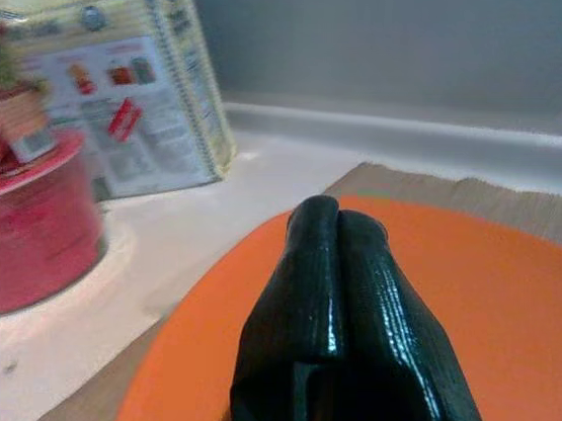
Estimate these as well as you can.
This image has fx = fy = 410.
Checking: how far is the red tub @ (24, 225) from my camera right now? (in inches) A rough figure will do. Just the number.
10

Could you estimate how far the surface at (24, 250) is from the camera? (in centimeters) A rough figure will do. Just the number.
26

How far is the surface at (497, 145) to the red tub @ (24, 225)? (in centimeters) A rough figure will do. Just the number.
32

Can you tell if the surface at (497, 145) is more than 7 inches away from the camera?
Yes

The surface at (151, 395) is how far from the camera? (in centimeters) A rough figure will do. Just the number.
18

